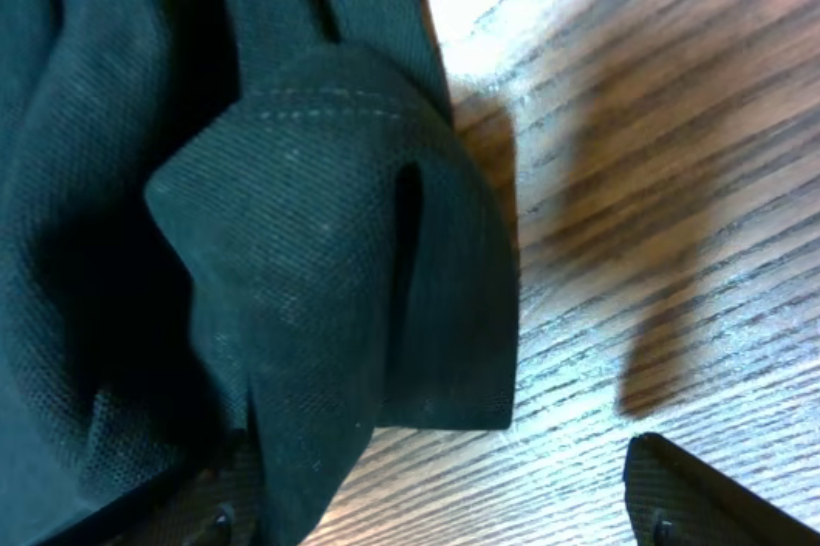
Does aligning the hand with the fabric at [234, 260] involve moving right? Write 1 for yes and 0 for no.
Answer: 0
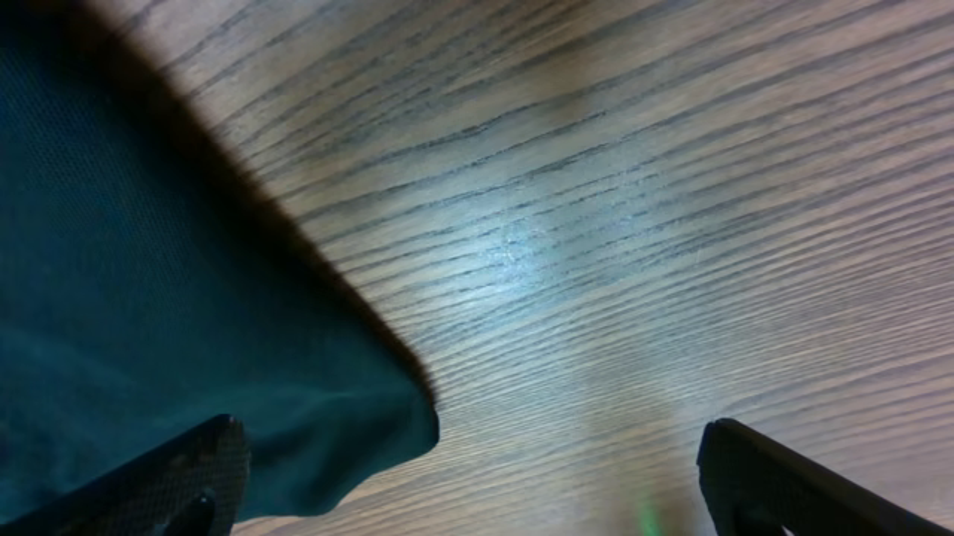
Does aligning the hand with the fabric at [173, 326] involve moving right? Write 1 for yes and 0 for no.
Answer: 0
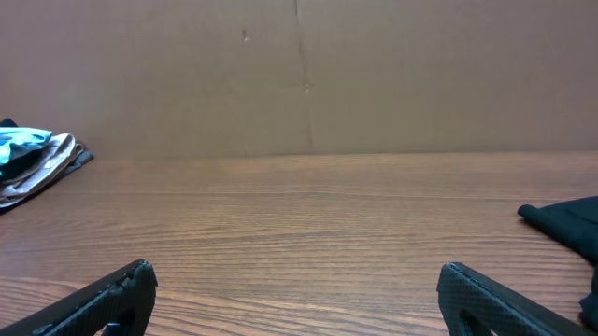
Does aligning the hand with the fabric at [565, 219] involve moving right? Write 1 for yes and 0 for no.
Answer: 1
